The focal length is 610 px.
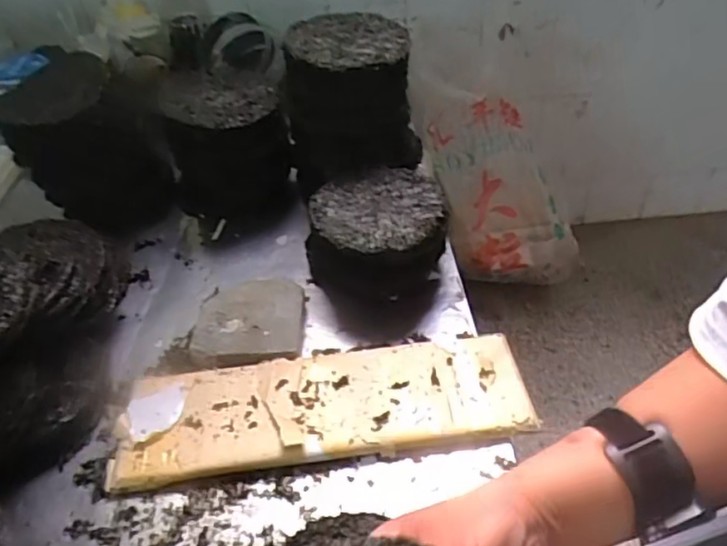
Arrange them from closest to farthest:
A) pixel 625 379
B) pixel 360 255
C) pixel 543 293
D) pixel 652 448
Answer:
pixel 652 448
pixel 360 255
pixel 625 379
pixel 543 293

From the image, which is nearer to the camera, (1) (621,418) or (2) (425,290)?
(1) (621,418)

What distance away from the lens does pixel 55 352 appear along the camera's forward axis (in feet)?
2.522

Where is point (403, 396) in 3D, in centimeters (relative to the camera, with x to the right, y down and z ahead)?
(5.1, 15.5, 76.1)

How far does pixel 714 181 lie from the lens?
2.001 m

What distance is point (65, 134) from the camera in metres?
0.923

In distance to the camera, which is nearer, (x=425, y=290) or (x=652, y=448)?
(x=652, y=448)

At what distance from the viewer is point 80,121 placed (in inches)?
35.70

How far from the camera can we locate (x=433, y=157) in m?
1.457

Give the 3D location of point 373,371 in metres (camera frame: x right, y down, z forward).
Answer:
(0.014, 0.129, 0.795)

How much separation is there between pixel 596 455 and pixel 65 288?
657mm

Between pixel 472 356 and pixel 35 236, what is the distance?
0.603 meters

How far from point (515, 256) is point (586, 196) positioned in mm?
374

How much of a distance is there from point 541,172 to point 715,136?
78.2 cm

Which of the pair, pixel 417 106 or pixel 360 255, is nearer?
pixel 360 255

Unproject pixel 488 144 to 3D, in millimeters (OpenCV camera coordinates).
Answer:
(318, -326, 1539)

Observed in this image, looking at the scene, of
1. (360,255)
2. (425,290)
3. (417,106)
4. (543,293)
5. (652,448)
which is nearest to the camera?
(652,448)

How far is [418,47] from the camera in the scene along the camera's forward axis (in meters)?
1.220

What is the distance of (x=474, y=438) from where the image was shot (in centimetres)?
72.5

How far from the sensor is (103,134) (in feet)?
3.064

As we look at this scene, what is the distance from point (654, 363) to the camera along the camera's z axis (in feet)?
5.358

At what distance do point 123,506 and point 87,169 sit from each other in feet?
1.826

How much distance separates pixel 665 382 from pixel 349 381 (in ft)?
1.575
